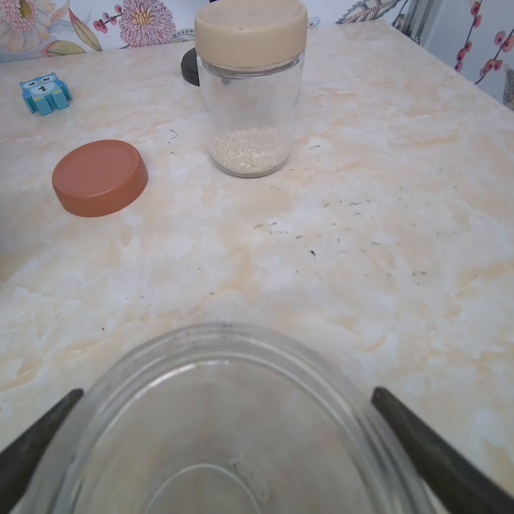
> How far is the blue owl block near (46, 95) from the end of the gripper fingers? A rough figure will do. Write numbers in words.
forty-two centimetres
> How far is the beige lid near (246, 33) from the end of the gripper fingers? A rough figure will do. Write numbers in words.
twenty centimetres
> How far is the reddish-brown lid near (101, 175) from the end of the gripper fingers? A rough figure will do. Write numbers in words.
twenty-three centimetres
